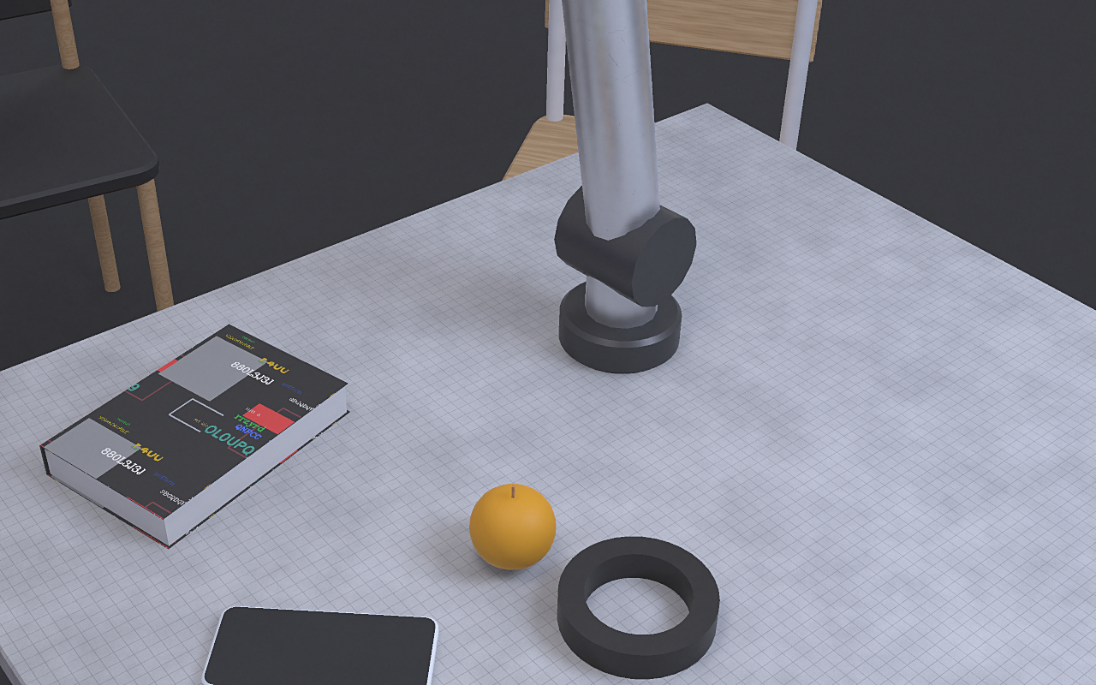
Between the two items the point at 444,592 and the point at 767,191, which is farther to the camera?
the point at 767,191

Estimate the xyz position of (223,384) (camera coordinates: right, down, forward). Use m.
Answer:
(-0.263, 0.034, 1.161)

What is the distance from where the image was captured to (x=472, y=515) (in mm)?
1032

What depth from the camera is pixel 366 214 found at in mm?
2964

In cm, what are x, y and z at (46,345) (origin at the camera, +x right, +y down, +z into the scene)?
(-90.0, 0.5, 257.8)

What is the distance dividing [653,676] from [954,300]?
0.551 meters

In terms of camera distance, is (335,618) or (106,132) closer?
(335,618)

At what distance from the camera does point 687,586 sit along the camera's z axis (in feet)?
3.317

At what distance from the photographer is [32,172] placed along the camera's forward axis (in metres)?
2.162

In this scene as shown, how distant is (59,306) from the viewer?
267.4cm

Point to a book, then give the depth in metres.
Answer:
(195,433), 1.111 metres

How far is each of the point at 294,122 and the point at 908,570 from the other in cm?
247.1

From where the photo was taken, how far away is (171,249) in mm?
2839

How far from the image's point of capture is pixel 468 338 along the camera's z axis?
127.1 cm

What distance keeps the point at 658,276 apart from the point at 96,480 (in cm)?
47.2

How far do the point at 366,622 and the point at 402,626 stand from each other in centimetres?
2.5

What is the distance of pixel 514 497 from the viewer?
102.2 cm

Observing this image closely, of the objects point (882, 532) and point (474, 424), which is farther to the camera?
point (474, 424)
